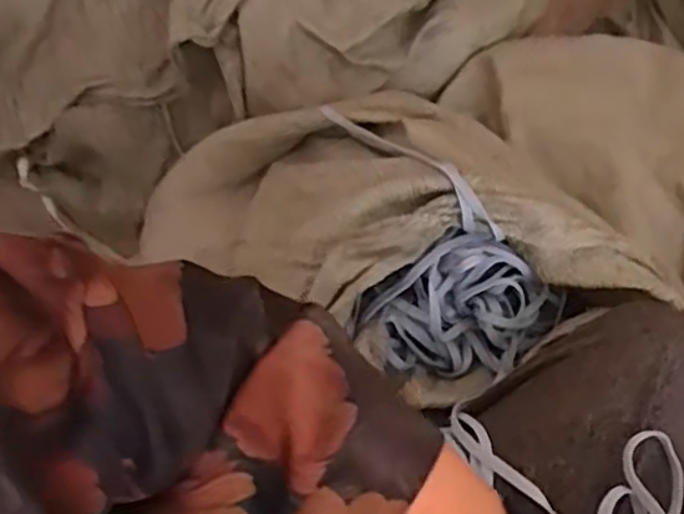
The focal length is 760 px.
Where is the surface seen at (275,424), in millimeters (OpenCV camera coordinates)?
(-24, 66, 297)

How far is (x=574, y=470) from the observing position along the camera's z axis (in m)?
0.452

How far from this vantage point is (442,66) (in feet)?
2.726

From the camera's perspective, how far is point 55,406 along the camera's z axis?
0.796 feet

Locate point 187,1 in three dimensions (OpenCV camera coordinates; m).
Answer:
(-0.135, -0.231, 0.743)

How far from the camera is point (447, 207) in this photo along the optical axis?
536 mm

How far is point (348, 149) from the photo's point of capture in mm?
633

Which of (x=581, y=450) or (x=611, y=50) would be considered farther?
(x=611, y=50)

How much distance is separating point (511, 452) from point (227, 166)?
347 millimetres

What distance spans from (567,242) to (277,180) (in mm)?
239

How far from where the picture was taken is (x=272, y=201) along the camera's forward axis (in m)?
0.620

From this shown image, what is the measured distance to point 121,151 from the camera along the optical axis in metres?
0.846

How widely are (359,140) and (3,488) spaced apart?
46.8 cm

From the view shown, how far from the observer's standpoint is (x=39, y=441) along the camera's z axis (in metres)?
0.238

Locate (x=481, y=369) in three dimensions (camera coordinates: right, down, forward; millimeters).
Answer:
(112, 90, 589)

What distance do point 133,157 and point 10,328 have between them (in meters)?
0.641

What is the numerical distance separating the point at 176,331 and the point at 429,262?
30.4cm

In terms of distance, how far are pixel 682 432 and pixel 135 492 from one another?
0.343 meters

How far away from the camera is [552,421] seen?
0.479 meters
